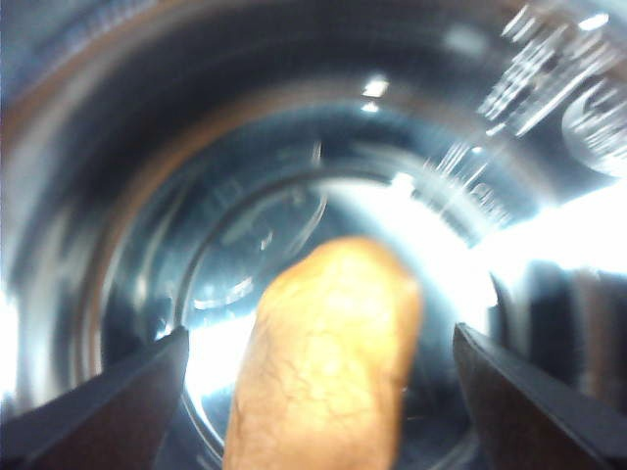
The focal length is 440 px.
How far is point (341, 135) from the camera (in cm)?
18.1
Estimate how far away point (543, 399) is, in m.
0.085
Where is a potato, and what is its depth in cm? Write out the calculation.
Location: (323, 377)
Opposite edges: (248, 344), (408, 375)
Size in pixels = √((408 − 248)² + (375 − 344)²) = 163 px
Physical size ≈ 4.3 cm
Depth = focal length × physical size / size in pixels = 440 × 4.3 / 163 = 11.6 cm
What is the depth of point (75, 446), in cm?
7.4
